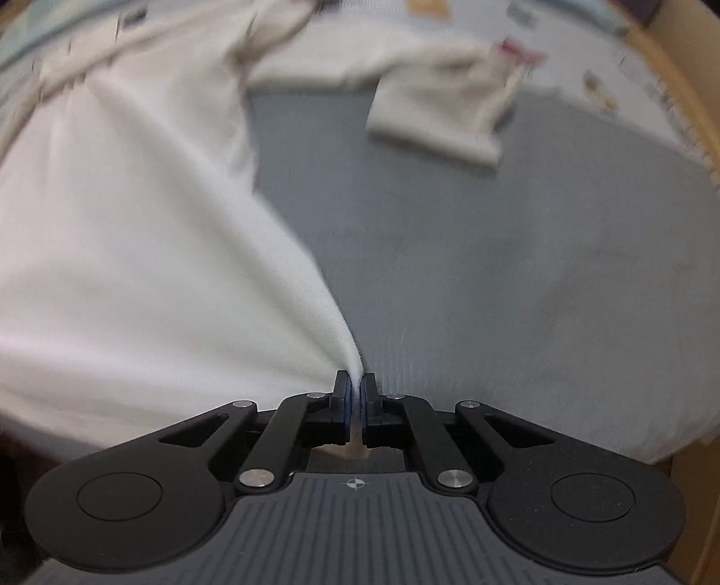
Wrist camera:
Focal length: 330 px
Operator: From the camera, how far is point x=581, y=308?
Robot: 210 millimeters from the camera.
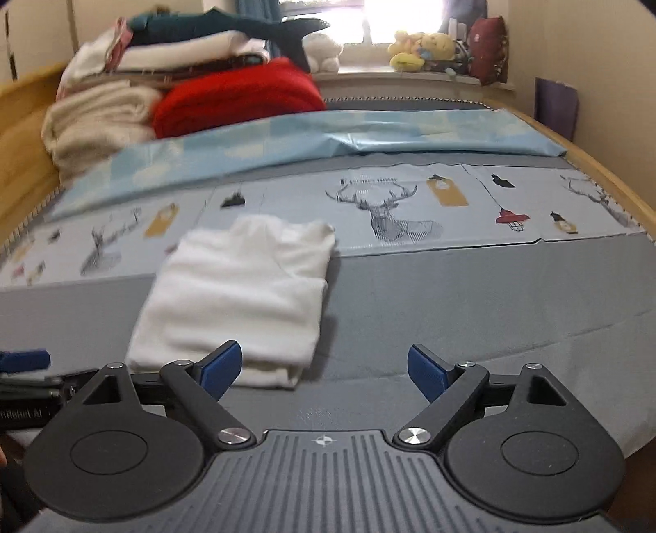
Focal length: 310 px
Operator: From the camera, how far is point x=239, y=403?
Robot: 300 millimeters from the camera.
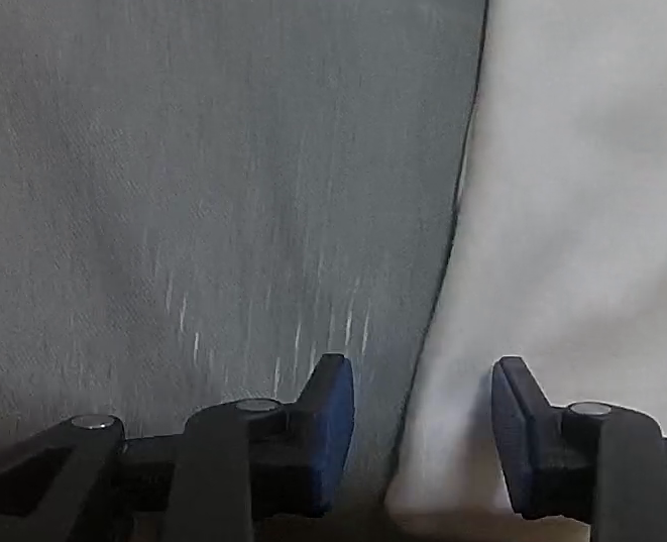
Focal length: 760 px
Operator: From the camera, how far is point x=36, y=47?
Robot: 198 millimeters from the camera.
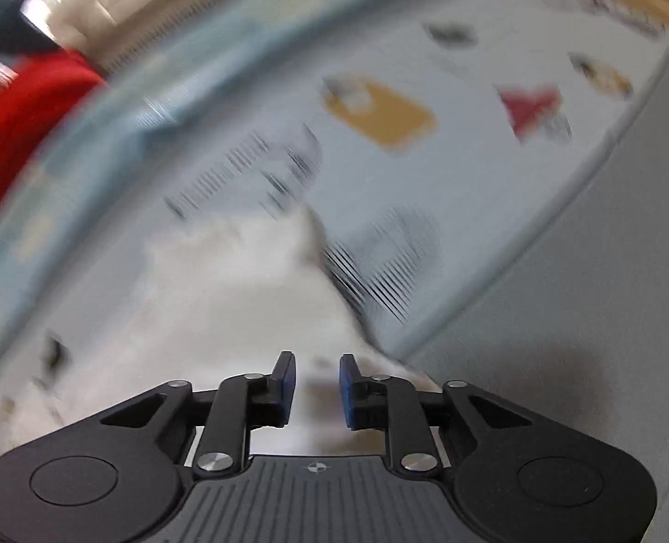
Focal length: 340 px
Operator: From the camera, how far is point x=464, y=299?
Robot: 203 millimeters from the camera.
